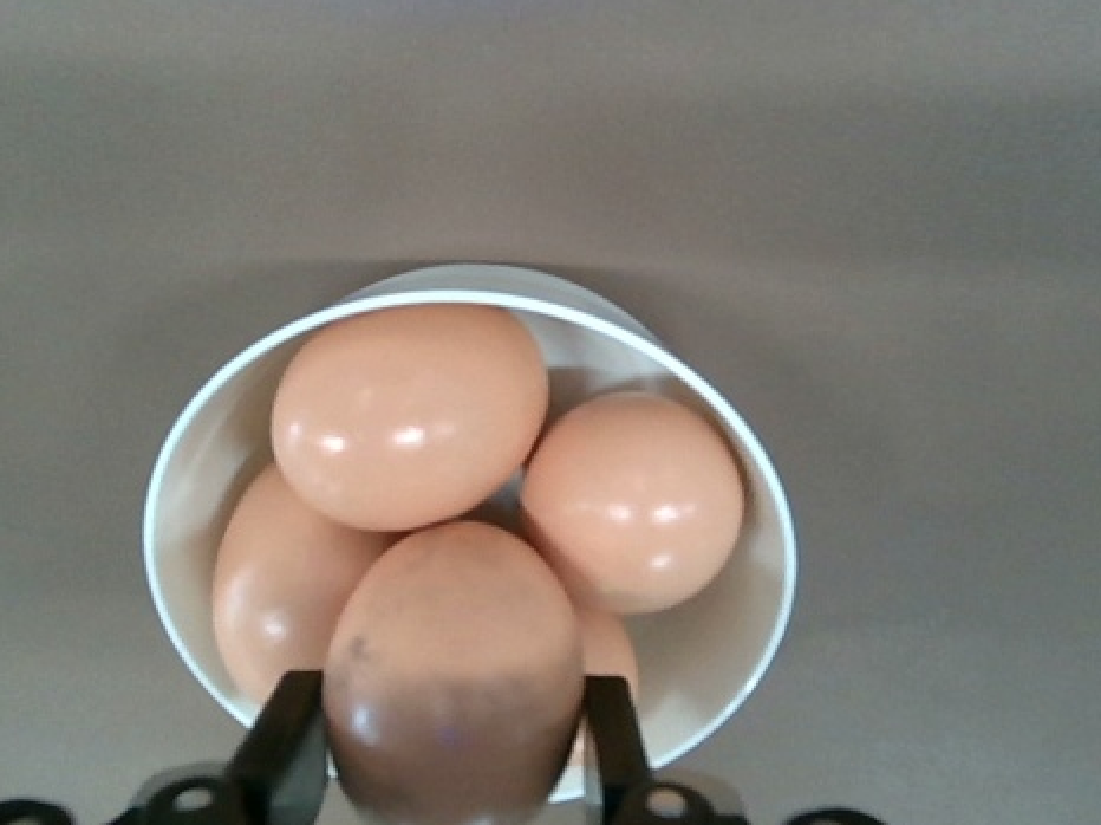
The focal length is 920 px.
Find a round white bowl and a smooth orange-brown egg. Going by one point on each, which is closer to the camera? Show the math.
Round white bowl: at (747, 637), depth ≈ 17.7 cm
Smooth orange-brown egg: at (457, 689), depth ≈ 13.3 cm
Depths: 13.3 < 17.7
Answer: smooth orange-brown egg
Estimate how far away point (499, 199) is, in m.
0.181
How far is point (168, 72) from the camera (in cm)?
17.2
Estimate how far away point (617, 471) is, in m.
0.158
